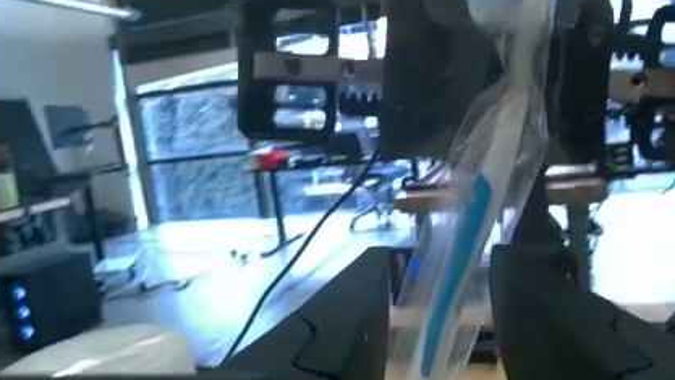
The depth of point [123, 264] is 4.6 m.
The depth of point [118, 33] is 5.4 m.
The depth of point [94, 154] is 4.4 m.
